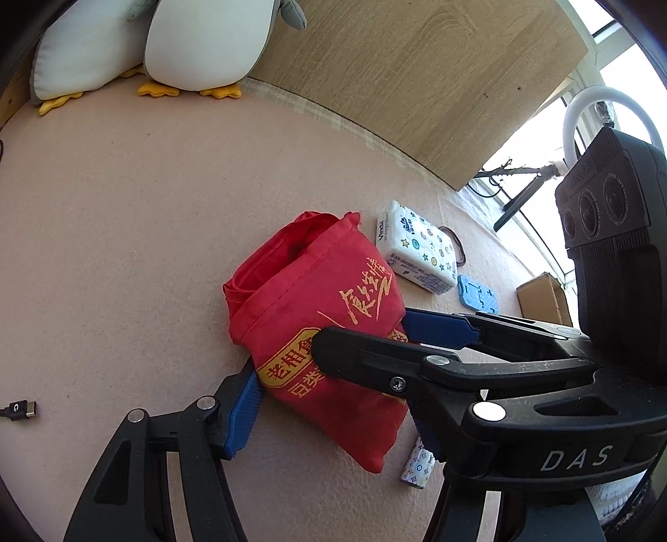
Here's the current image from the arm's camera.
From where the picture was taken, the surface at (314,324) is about 10.0 centimeters away.
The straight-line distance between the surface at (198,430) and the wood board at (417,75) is 37.1 centimeters.
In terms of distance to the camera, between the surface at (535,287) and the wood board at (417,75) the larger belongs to the surface at (535,287).
